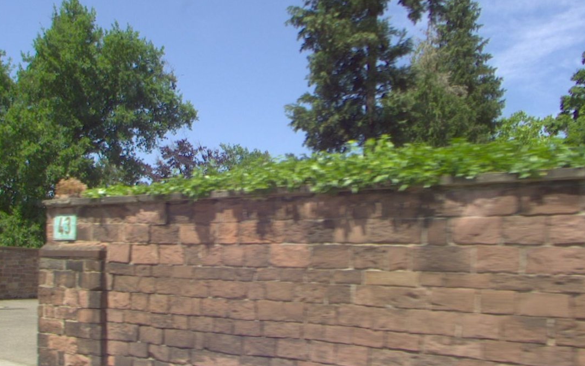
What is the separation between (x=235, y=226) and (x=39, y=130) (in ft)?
86.2

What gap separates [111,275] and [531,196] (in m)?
4.17

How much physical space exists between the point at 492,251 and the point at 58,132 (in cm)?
3438

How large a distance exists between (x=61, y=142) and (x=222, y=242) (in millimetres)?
25886

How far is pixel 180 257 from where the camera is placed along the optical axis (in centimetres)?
544

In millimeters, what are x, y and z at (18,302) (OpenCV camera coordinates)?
(-9431, 3902, 17291)

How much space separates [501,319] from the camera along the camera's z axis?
163 inches

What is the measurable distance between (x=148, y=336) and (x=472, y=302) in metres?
3.25

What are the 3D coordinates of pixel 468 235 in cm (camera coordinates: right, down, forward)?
(134, 40, 429)

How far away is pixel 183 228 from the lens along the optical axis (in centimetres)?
544

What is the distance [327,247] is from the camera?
15.7 ft

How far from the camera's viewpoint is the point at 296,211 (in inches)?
194

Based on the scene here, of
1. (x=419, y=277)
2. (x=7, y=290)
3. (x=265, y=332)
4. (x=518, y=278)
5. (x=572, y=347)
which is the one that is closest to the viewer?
(x=572, y=347)

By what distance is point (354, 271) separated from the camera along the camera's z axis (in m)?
4.63

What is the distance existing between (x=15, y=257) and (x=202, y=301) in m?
16.6

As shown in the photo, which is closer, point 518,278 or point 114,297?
point 518,278

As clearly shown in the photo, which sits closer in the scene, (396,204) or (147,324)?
(396,204)

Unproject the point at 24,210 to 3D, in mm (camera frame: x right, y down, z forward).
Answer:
(-14798, 1351, 28318)

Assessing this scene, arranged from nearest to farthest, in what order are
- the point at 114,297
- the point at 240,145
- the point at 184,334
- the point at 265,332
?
the point at 265,332, the point at 184,334, the point at 114,297, the point at 240,145

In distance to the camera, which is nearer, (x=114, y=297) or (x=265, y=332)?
(x=265, y=332)

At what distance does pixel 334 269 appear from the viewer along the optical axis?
4716 millimetres

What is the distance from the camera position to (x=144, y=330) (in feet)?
18.1

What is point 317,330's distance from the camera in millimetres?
4707
